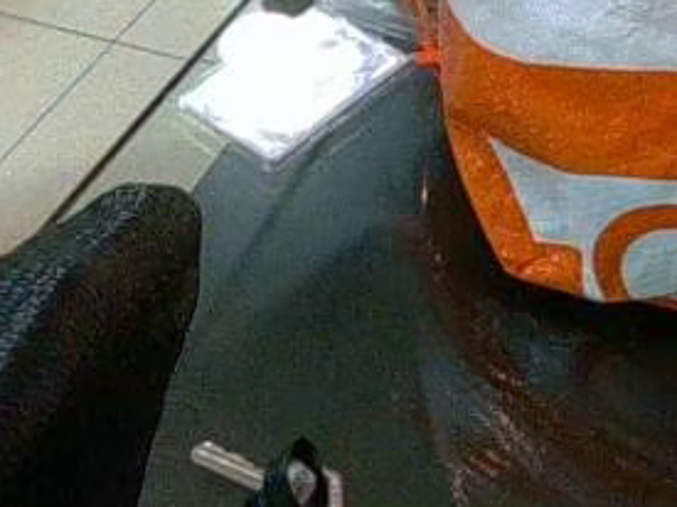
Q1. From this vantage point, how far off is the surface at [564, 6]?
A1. approximately 24.6 centimetres

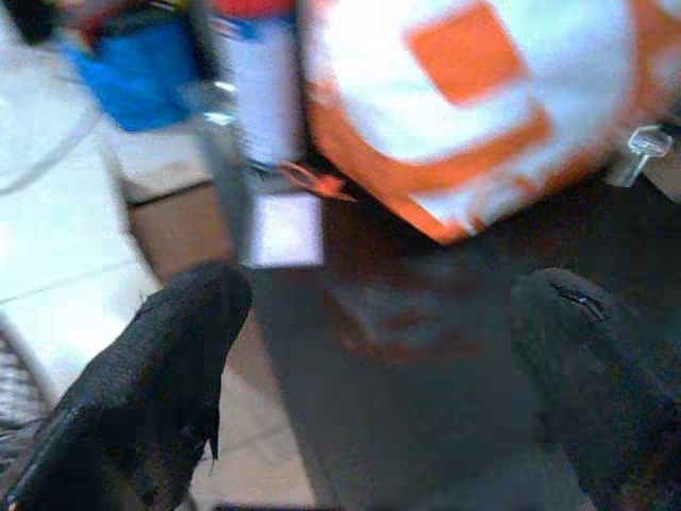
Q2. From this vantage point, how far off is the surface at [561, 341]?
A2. approximately 8.1 centimetres

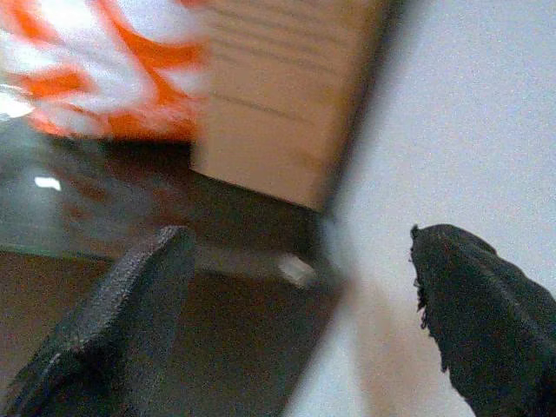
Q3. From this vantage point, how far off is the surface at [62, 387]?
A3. approximately 5.3 centimetres

